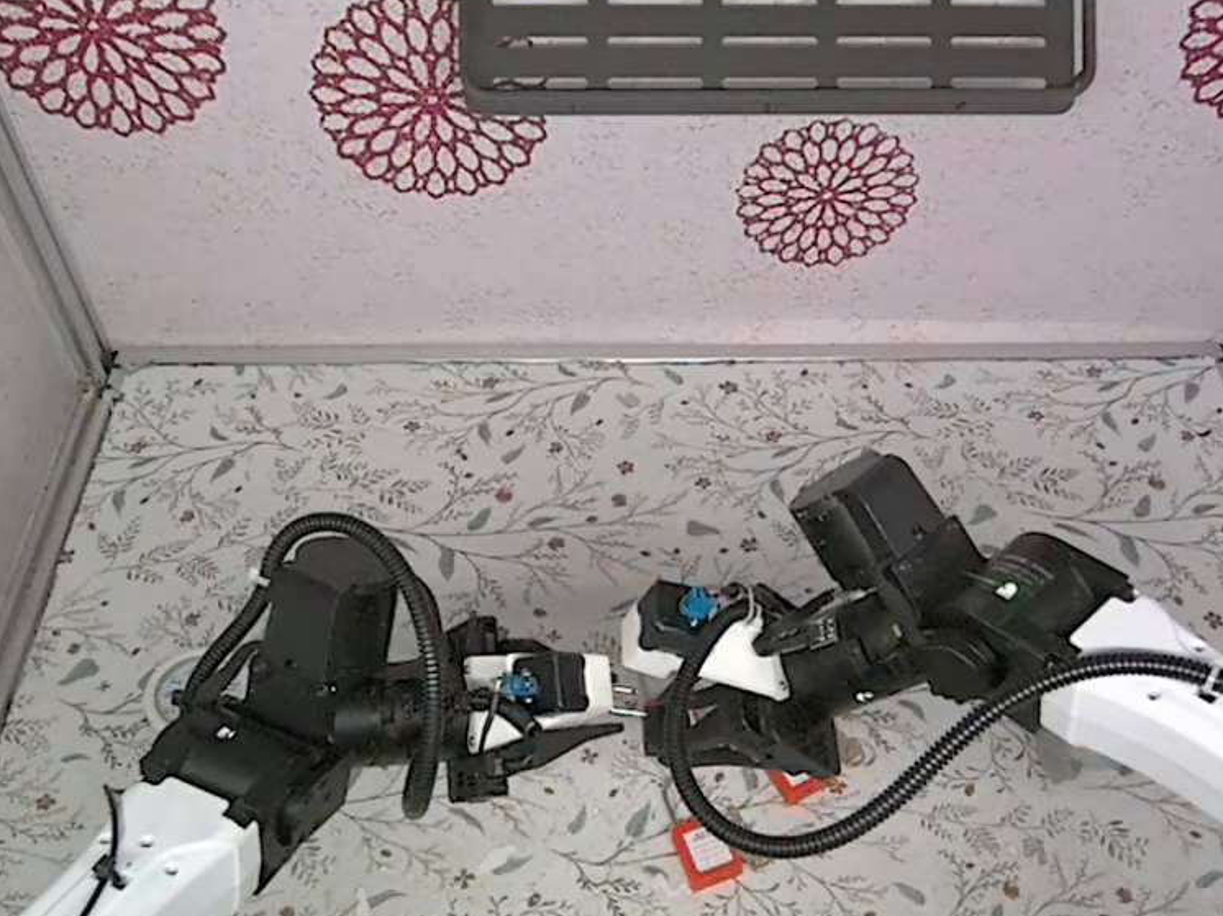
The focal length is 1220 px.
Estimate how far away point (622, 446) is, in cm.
116.6
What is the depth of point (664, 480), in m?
1.146
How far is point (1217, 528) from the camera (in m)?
1.104
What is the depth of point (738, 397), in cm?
120.5
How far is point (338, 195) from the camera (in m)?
1.136
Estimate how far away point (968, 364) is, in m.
1.239
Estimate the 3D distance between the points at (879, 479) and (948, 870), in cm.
43.1
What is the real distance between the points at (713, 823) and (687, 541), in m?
0.548
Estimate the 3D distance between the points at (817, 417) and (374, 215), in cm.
46.6
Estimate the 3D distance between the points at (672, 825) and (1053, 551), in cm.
43.8
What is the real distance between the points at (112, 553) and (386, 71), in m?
0.485
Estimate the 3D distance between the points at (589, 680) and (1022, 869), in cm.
45.2
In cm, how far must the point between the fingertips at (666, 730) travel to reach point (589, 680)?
12.5
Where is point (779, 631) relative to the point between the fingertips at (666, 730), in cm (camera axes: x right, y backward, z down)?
5.6, 9.8, -7.3
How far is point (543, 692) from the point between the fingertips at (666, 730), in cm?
14.7
